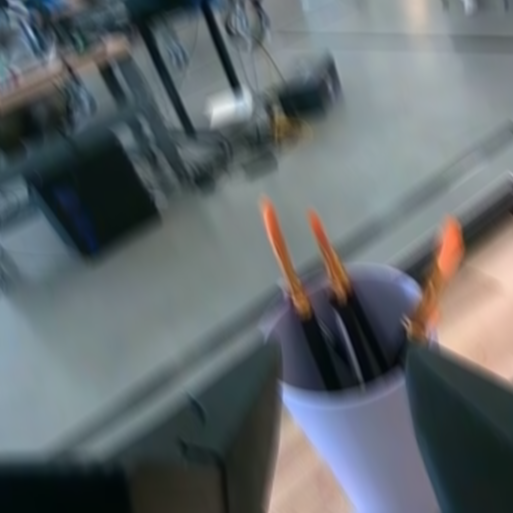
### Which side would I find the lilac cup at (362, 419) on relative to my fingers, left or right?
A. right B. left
A

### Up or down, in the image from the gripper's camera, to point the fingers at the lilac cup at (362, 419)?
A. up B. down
B

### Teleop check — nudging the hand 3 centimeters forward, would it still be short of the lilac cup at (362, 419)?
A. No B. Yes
B

